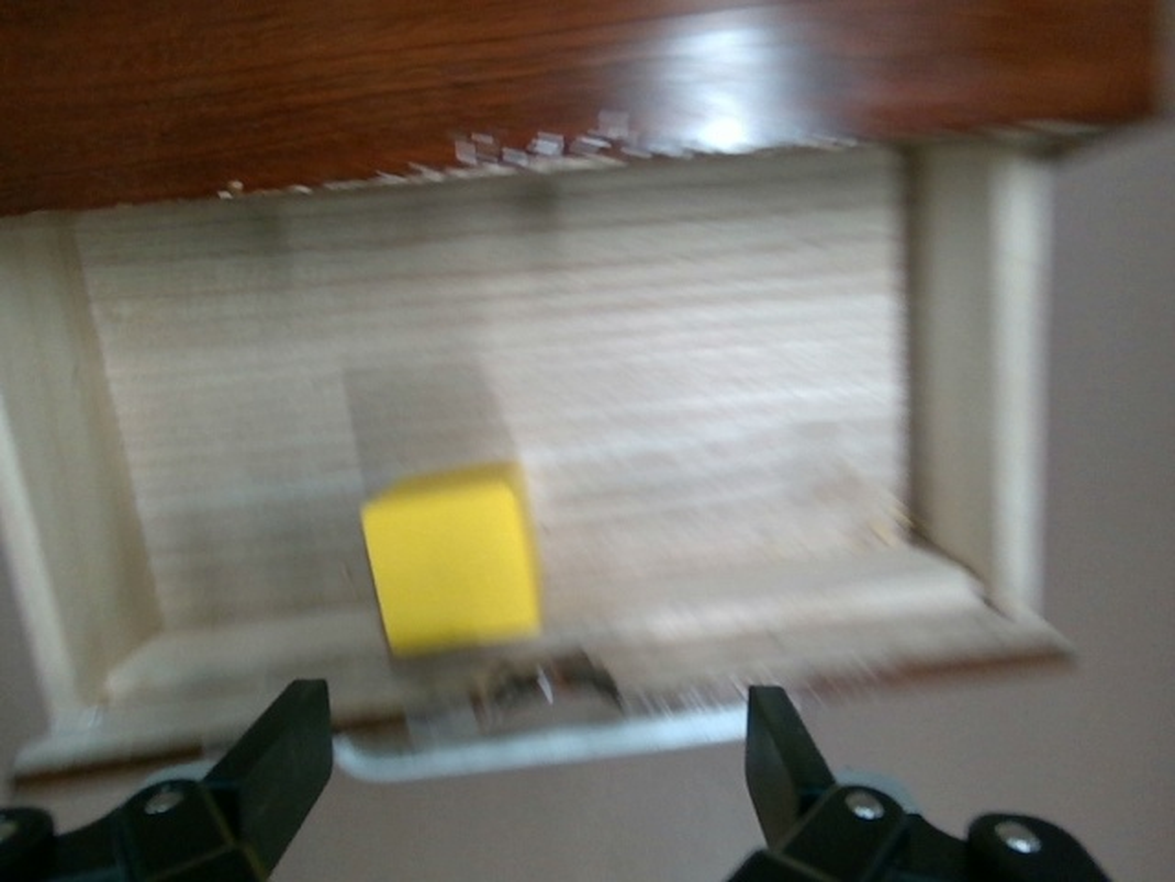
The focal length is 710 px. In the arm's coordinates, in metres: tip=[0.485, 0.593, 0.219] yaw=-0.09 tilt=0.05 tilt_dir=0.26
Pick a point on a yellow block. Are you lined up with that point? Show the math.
Yellow block: pixel (450, 542)
Spot straight below the gripper: (546, 607)
Error right in the image: about -0.029 m
Error up in the image: about 0.023 m
Image right, in the arm's axes = (cos(yaw), sin(yaw)) = (cos(-0.09), sin(-0.09)) = (0.996, -0.090)
Image up, in the arm's axes = (-sin(yaw), cos(yaw)) = (0.090, 0.996)
Move = error right * image right + error up * image up = -0.029 * (0.996, -0.090) + 0.023 * (0.090, 0.996) = (-0.027, 0.026) m
Target = tip + move = (0.485, 0.593) + (-0.027, 0.026) = (0.458, 0.619) m
Length of the move = sqrt((-0.027)^2 + 0.026^2) = 0.037 m
Lined up (within 0.02 m)? 0.037 >= 0.02, so no
